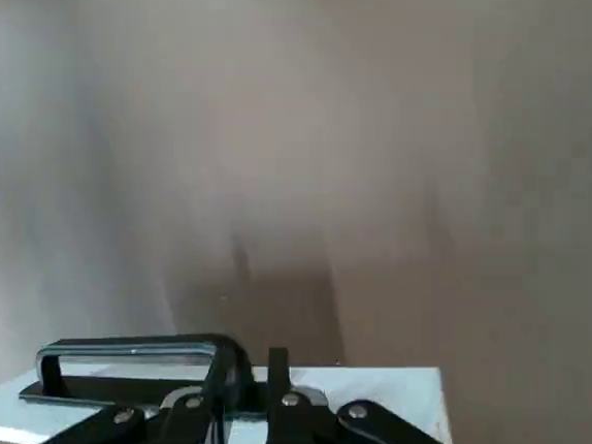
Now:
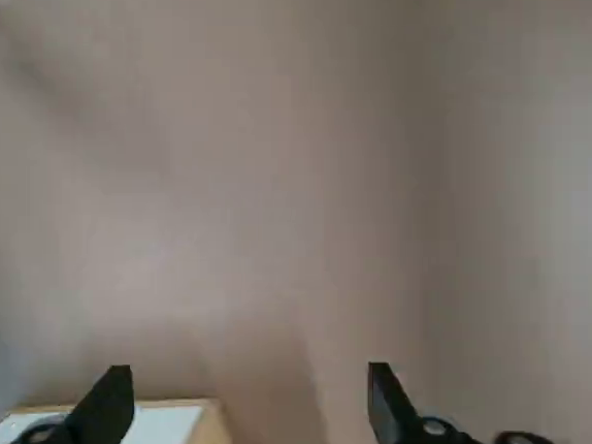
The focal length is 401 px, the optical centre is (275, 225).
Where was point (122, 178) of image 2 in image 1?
[403, 88]
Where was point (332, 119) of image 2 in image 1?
out of view
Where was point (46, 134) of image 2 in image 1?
[284, 30]
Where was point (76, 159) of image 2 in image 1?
[327, 64]
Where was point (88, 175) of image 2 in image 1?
[342, 89]
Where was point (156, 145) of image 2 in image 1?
[484, 21]
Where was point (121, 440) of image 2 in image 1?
on the gripper
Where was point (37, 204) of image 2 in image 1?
[250, 143]
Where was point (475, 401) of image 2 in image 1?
out of view
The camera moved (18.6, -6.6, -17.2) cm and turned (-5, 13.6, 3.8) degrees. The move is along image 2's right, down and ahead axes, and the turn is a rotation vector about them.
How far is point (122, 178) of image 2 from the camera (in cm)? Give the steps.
Match in image 1: (403, 88)
Lens distortion: small
Without the rotation = (403, 88) rotated by (5, -13.6, -3.8) degrees = (296, 49)
Shift in x = 296 - 122 = 174 px
Pixels from centre = 296 - 275 = 21 px
Depth = (focal length * move right - pixels from centre * move ahead) / shift = (401 * 18.6 - 21 * (-17.2)) / 174 = (7458.6 - (-361.2)) / 174 = 7819.8 / 174 = 44.9 cm
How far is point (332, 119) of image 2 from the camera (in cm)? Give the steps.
Match in image 1: out of view, so can't triangulate
Depth by eye ~ 37.7 cm
